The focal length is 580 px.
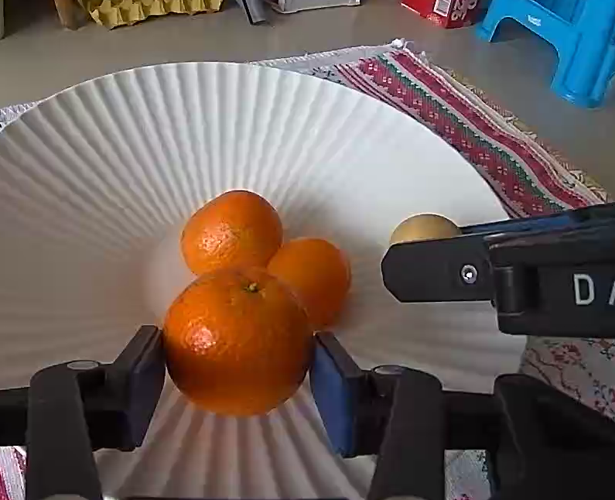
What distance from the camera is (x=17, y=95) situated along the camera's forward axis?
0.840 metres

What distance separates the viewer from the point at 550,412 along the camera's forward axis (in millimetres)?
88

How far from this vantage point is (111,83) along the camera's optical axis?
243 mm

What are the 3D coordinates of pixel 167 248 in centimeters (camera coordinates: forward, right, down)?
(22.8, -5.6, -0.1)

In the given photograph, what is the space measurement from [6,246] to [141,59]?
0.883m

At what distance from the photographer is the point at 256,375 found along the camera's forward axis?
13.7cm

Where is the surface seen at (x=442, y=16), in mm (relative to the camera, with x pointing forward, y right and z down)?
(1305, 343, -560)

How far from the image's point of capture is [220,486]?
139 mm

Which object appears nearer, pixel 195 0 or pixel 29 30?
pixel 29 30

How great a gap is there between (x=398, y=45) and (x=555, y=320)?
13.00 inches

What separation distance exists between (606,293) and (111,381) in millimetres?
93

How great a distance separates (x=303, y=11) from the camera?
1235 millimetres

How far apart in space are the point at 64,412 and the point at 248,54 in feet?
3.446

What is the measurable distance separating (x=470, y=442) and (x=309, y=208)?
0.539 feet

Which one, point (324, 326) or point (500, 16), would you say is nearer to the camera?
point (324, 326)

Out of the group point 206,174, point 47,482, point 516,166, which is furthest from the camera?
point 516,166

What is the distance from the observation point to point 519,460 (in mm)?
74

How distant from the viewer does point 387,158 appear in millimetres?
253

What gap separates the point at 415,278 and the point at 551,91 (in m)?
1.233

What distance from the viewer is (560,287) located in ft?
0.337

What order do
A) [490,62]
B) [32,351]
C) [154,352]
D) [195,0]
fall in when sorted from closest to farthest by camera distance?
[154,352], [32,351], [195,0], [490,62]

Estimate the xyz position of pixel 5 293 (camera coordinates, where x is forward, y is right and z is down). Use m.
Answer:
(0.170, -0.098, 0.016)

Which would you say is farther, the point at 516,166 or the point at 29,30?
the point at 29,30
